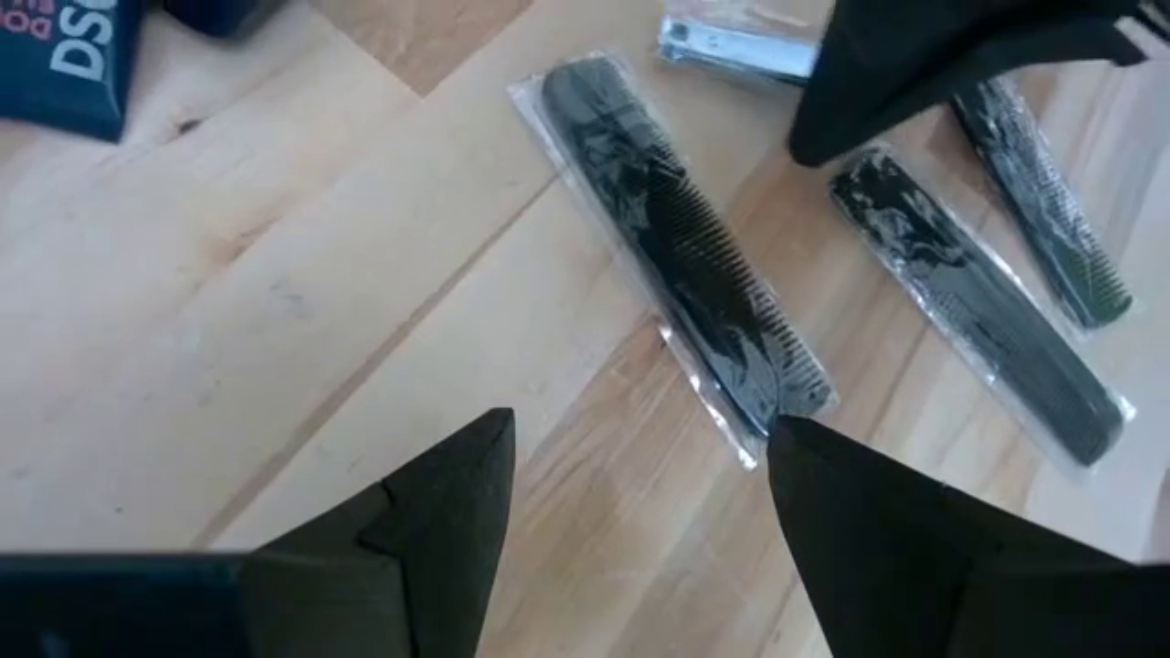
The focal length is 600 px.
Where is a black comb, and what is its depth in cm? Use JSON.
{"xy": [969, 295], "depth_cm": 19.9}
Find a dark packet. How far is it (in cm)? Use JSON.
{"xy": [66, 37], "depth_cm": 13.8}
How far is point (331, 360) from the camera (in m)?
0.143
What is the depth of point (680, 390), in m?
0.164
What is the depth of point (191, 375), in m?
0.135
